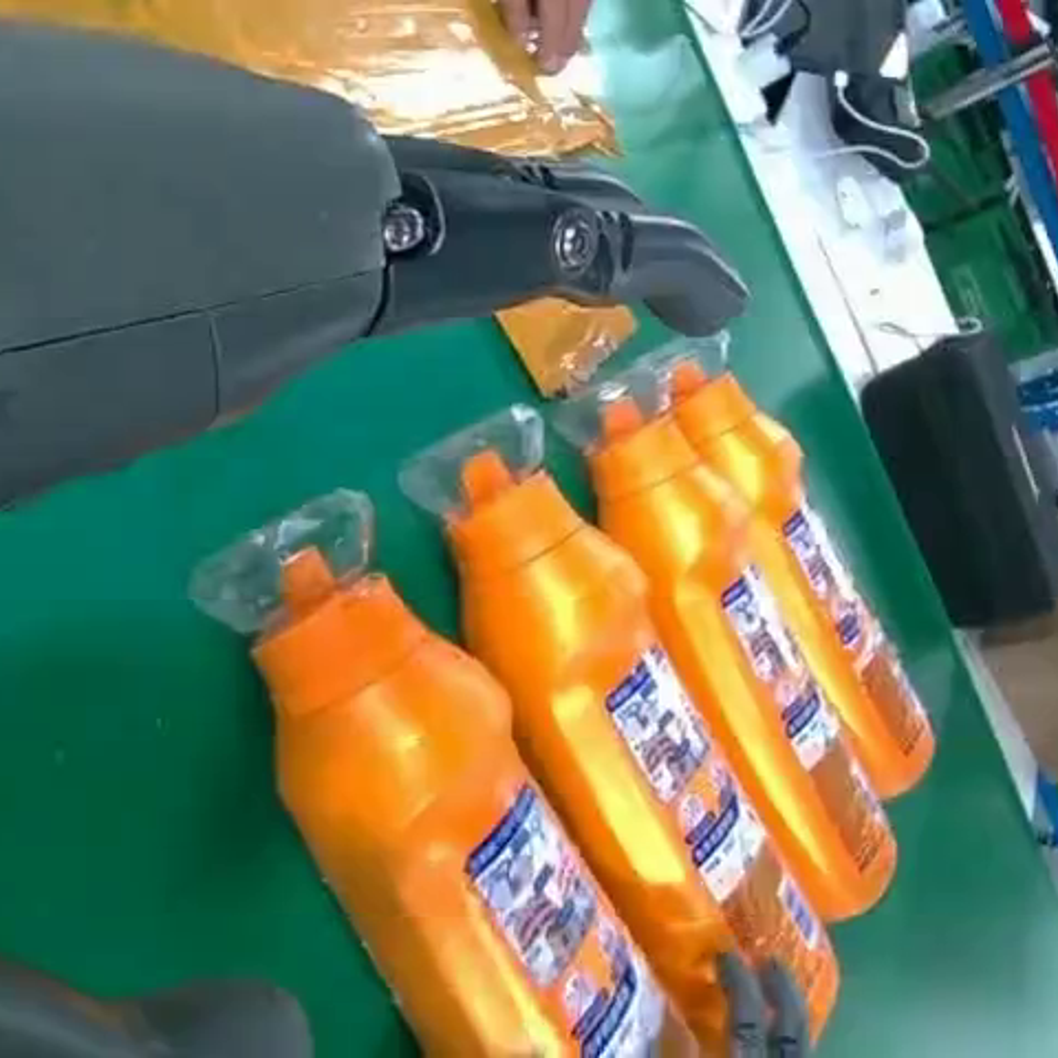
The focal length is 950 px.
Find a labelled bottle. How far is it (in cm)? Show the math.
Location: (675, 519)
Edges: (604, 385), (877, 899)
Size in pixels = sqrt((877 - 604)^2 + (899 - 385)^2) = 582 px
Actual size: about 28.7 cm
Depth = focal length * actual size / size in pixels = 950 * 28.7 / 582 = 46.8 cm
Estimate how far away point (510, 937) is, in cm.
28.4
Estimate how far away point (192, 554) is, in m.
0.305
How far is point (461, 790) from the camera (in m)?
0.280
